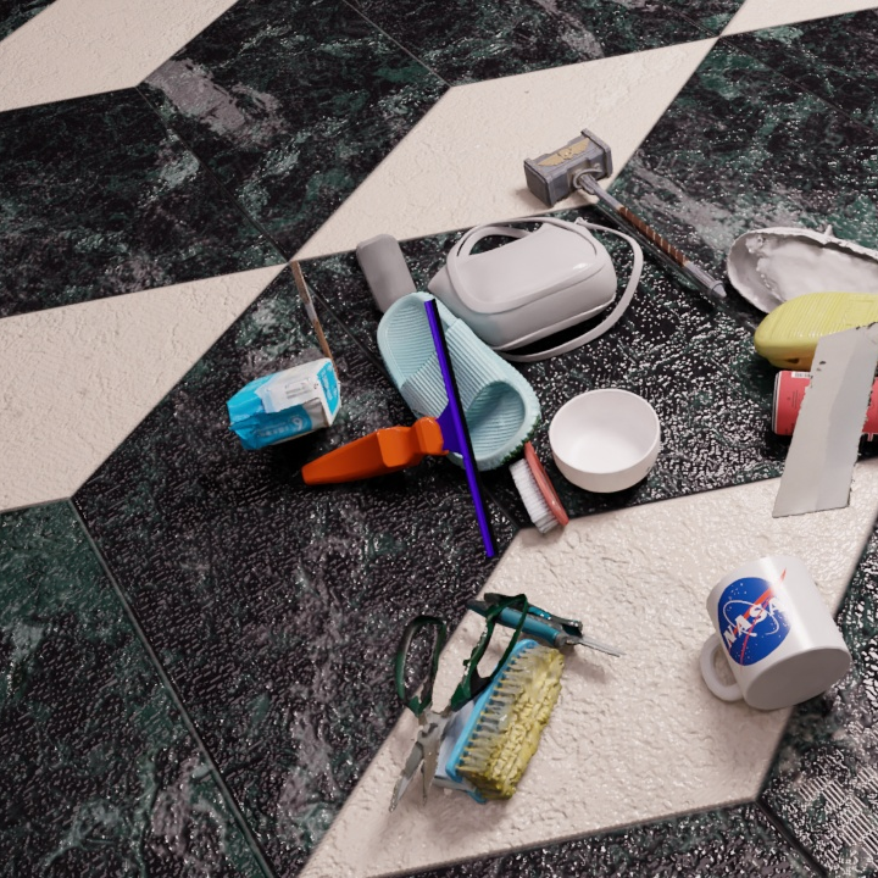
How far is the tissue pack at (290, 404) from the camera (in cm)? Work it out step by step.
Edge pixels: (230, 422), (339, 388)
Real span across the view: about 11.5 cm
Span in the image = sqrt((339 - 230)^2 + (422 - 388)^2) = 114 px
Focal length: about 1120 px
Distance from the camera = focal length * real span / span in the image = 1120 * 11.5 / 114 = 113.0 cm
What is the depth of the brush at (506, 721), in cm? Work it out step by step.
Edge pixels: (533, 639), (468, 794)
Real span across the view: about 13.8 cm
Span in the image = sqrt((533 - 468)^2 + (794 - 639)^2) = 168 px
Distance from the camera = focal length * real span / span in the image = 1120 * 13.8 / 168 = 92.0 cm
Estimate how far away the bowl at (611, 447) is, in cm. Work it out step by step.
Edge pixels: (548, 438), (660, 438)
Real span across the view: about 10.8 cm
Span in the image = 660 - 548 = 112 px
Distance from the camera = focal length * real span / span in the image = 1120 * 10.8 / 112 = 108.0 cm
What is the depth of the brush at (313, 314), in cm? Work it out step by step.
Edge pixels: (292, 259), (334, 369)
Real span across the view: about 12.0 cm
Span in the image = sqrt((334 - 292)^2 + (369 - 259)^2) = 118 px
Distance from the camera = focal length * real span / span in the image = 1120 * 12.0 / 118 = 113.9 cm
